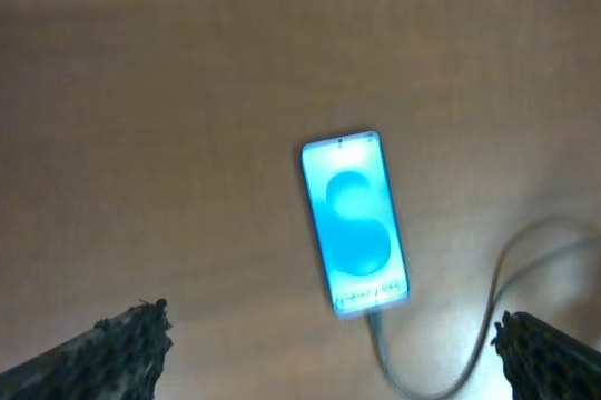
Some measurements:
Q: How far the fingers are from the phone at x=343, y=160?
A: 235 mm
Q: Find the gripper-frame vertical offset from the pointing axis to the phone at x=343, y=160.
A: down by 37 mm
